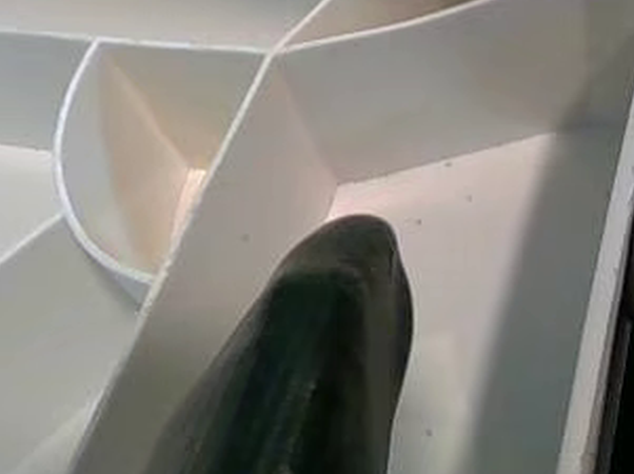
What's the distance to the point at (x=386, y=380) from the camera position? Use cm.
8.4
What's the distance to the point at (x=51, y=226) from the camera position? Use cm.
13.7
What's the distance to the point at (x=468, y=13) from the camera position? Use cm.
12.5
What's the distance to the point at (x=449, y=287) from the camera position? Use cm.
13.5
